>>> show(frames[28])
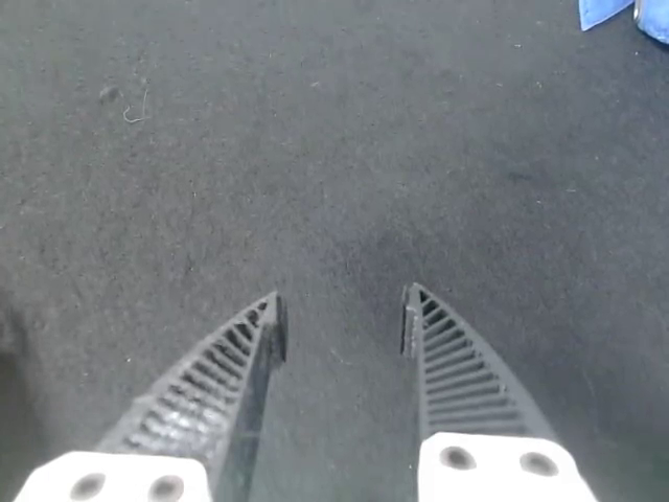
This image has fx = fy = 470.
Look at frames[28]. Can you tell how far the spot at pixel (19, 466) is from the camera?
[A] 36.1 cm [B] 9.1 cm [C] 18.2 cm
[C] 18.2 cm
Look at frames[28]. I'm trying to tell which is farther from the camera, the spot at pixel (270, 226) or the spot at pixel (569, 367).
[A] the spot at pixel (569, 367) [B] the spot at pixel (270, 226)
[B] the spot at pixel (270, 226)
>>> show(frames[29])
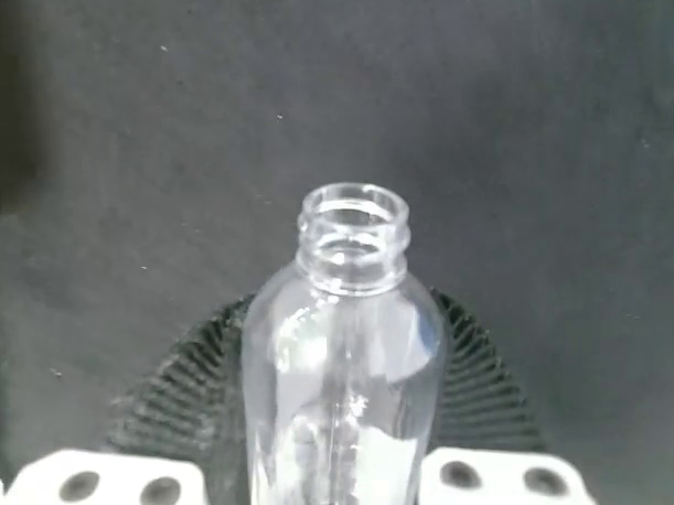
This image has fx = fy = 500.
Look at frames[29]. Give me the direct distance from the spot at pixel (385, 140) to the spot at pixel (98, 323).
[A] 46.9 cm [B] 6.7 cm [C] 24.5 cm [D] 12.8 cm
[D] 12.8 cm
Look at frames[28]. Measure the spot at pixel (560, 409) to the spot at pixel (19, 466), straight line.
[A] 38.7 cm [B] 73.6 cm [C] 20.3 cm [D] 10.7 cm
[C] 20.3 cm
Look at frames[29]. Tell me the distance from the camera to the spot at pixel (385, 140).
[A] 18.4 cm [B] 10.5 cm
[A] 18.4 cm
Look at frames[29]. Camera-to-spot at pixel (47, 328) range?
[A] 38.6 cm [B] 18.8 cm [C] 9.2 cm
[B] 18.8 cm
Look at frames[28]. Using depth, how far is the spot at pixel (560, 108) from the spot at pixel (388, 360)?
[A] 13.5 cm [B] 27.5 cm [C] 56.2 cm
[A] 13.5 cm
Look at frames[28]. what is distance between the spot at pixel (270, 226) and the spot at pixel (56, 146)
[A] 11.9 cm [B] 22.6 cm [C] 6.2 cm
[A] 11.9 cm
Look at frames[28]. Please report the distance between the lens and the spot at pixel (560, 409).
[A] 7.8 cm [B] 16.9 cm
[B] 16.9 cm
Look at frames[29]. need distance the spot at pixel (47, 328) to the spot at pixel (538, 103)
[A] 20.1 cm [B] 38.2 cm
[A] 20.1 cm
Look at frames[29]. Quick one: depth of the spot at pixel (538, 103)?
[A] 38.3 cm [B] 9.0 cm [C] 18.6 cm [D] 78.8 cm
[C] 18.6 cm
